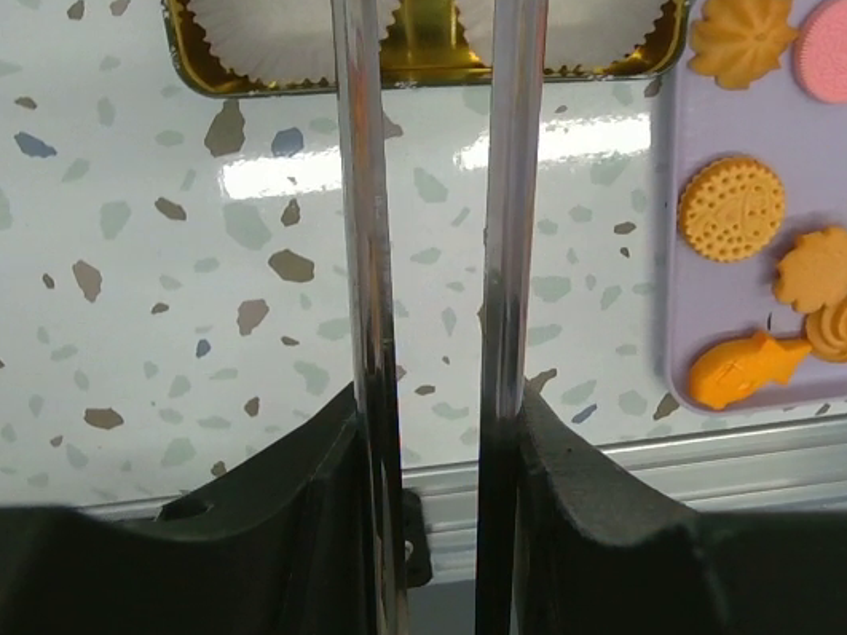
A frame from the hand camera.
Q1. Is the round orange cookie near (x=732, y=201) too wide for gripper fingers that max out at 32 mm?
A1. Yes

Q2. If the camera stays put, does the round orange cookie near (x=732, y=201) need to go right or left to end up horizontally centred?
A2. Left

